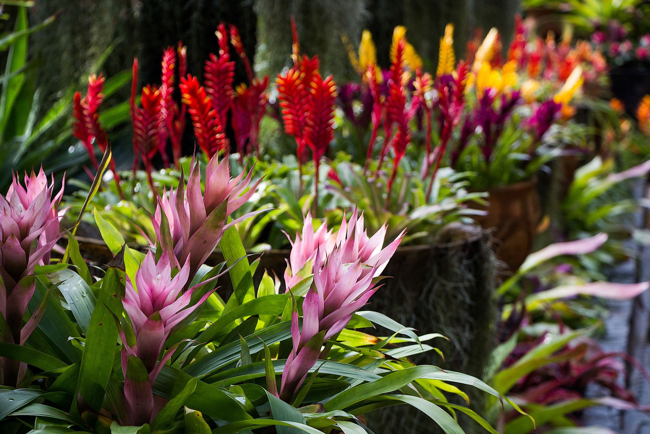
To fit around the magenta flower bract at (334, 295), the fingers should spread 111 mm.
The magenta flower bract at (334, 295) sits 1036 mm from the camera.
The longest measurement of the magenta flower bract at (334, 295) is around 251 mm.
